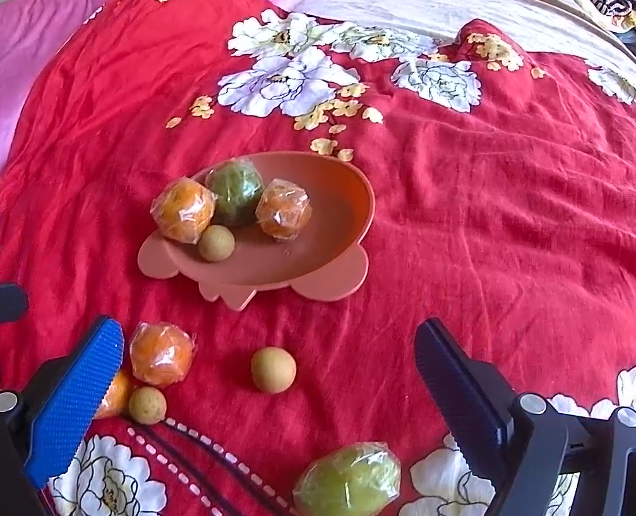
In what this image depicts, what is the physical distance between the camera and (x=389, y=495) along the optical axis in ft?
0.50

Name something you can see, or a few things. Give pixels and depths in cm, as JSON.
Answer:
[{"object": "plastic-wrapped green fruit", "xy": [348, 483], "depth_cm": 15.2}, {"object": "pink plastic plate", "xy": [336, 205], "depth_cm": 28.0}, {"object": "soft red floral quilt", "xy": [494, 212], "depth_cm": 26.5}]

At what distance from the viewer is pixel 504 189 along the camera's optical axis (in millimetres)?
285

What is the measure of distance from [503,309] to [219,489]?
0.609ft

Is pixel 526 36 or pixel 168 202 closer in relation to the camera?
pixel 168 202

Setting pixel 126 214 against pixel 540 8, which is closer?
pixel 126 214

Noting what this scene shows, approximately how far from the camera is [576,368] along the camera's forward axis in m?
0.18

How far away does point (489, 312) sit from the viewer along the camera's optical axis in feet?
0.69

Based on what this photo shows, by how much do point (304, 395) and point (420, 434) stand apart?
0.07 meters

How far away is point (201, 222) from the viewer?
25.1 centimetres

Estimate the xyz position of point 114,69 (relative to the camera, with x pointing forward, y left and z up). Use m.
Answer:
(0.383, 0.245, 0.227)

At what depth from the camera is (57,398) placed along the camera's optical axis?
70mm

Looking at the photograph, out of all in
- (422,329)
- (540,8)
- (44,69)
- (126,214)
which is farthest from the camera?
(540,8)

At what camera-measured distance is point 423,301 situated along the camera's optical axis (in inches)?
8.80

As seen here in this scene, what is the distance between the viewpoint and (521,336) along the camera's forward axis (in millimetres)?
199

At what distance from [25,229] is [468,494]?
38.7 centimetres

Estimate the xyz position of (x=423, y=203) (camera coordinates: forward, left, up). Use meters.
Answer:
(0.277, -0.078, 0.039)

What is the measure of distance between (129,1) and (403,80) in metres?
0.36
